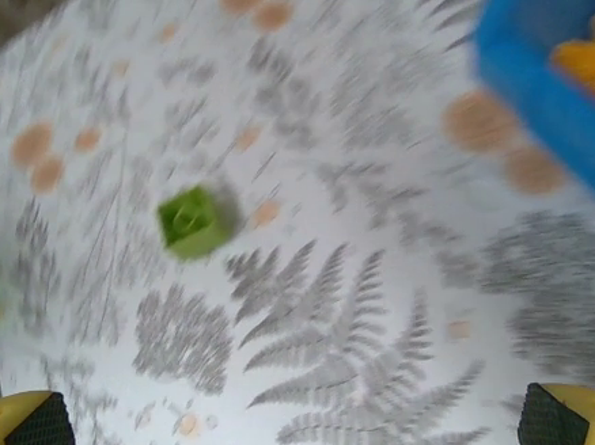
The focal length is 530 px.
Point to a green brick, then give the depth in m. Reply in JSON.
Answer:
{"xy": [193, 220], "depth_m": 0.298}

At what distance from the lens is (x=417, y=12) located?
0.338m

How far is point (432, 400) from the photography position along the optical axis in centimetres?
23.8

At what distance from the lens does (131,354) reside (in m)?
0.299

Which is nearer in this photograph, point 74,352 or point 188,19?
point 74,352

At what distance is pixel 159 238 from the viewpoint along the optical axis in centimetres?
32.8

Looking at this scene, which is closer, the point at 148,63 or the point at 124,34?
the point at 148,63

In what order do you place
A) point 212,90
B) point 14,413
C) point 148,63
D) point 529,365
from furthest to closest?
1. point 148,63
2. point 212,90
3. point 529,365
4. point 14,413

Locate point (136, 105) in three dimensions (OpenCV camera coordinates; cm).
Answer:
(-11.9, -8.7, 38.9)

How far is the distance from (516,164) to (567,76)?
2.35 inches

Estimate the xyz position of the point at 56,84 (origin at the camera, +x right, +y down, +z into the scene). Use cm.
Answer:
(-20.0, -11.5, 43.2)

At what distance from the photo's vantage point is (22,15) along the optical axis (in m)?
0.534

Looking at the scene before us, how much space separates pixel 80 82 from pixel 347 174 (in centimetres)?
25.2

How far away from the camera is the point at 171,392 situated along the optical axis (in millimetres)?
281

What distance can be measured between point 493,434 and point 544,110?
0.141m

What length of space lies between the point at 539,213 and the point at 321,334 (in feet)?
0.401

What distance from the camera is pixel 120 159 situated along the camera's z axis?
1.211 feet

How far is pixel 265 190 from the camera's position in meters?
0.317
